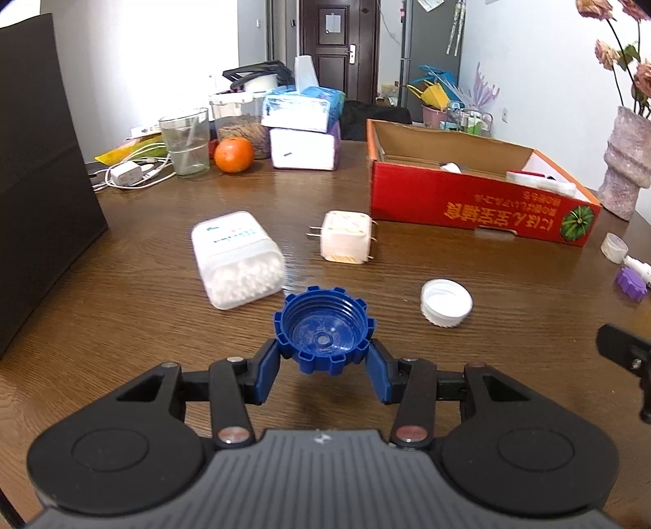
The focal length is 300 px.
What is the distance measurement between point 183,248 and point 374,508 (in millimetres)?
314

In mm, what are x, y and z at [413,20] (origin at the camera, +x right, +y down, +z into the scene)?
(821, -2323, 2022)

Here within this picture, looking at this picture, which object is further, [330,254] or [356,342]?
[330,254]

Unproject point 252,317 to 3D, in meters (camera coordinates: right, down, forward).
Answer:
(-0.057, 0.036, 0.232)

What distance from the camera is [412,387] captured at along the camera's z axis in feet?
0.27

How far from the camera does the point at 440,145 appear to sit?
1.565 ft

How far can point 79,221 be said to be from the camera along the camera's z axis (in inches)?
11.29

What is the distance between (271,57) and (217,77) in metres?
1.18

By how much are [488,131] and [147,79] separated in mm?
3056

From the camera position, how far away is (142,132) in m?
0.49

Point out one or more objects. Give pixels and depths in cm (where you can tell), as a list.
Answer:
- black box (36, 171)
- white cap (446, 302): 22.4 cm
- cream plug adapter (346, 237): 26.6 cm
- glass (185, 140)
- blue notched cap (324, 329): 16.5 cm
- white cotton-swab box (238, 258): 22.2 cm

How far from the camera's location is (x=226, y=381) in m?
0.09

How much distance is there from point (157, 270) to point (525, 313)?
0.35m

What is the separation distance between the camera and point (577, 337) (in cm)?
20.5

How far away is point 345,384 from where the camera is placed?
0.620 ft

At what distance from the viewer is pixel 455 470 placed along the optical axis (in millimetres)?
46

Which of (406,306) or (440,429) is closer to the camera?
(440,429)
